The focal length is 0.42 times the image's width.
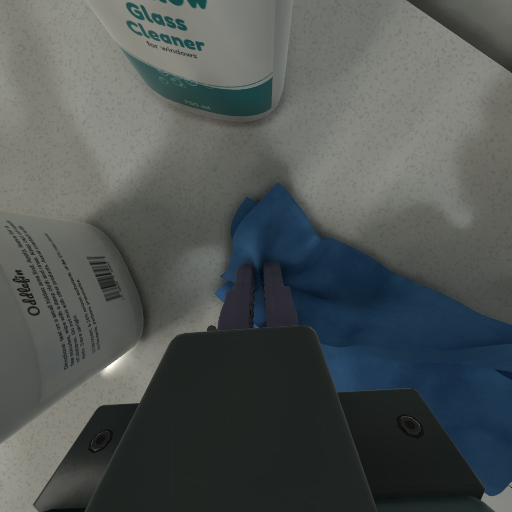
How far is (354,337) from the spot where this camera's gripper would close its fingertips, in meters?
0.075

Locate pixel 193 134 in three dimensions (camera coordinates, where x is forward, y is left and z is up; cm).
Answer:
(17.7, 4.8, 9.3)

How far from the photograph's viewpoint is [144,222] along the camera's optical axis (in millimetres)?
181

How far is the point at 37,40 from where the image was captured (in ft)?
0.593

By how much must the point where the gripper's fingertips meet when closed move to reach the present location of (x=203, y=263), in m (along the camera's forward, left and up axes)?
(0.011, 0.043, 0.007)

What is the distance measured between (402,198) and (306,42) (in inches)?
5.39

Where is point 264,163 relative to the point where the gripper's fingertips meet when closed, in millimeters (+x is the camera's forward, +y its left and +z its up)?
(7, -4, 83)

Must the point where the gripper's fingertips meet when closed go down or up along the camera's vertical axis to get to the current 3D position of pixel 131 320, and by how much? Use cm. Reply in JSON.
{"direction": "down", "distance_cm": 3.2}

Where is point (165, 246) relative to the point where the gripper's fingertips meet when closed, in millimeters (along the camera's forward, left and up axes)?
(12, 73, 20)

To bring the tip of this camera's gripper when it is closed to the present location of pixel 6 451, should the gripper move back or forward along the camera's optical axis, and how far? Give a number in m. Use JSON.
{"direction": "forward", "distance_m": 0.022}

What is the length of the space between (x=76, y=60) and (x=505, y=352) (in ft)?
1.039

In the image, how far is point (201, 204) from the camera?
178 millimetres

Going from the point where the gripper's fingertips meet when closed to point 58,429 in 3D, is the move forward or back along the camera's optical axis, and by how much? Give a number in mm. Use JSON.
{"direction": "forward", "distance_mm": 19}

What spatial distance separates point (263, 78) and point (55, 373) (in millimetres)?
181

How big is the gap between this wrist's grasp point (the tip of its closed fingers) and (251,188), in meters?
0.065

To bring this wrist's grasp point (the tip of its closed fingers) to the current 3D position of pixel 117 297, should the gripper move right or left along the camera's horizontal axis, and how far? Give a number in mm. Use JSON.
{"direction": "left", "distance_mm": 94}

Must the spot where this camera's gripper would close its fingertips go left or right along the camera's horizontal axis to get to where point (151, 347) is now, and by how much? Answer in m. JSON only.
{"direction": "left", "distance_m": 0.085}

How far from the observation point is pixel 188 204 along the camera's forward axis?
7.04 inches

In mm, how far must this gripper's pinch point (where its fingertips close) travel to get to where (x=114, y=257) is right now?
106

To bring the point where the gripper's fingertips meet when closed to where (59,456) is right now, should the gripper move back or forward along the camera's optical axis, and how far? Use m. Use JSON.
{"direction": "forward", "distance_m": 0.020}
